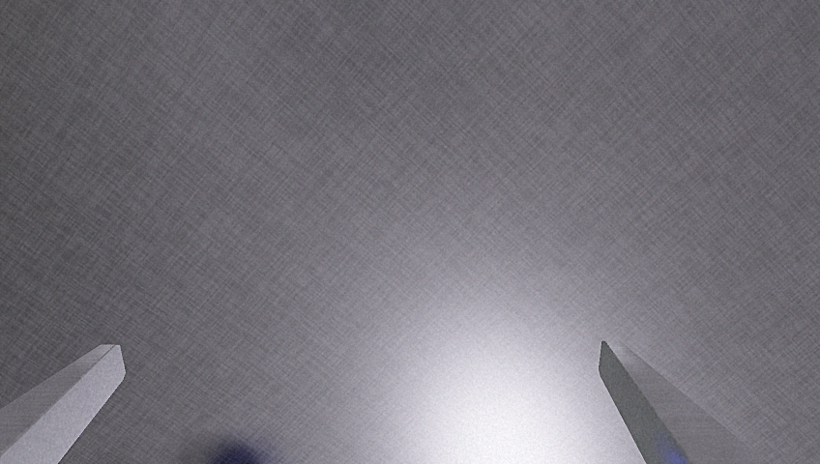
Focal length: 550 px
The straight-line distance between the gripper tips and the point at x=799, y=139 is 24.9 centimeters.
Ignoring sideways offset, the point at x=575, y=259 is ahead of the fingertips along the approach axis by 15.8 centimeters.
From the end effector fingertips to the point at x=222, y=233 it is 17.6 centimeters.
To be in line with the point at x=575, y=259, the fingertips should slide 9.1 centimeters right.
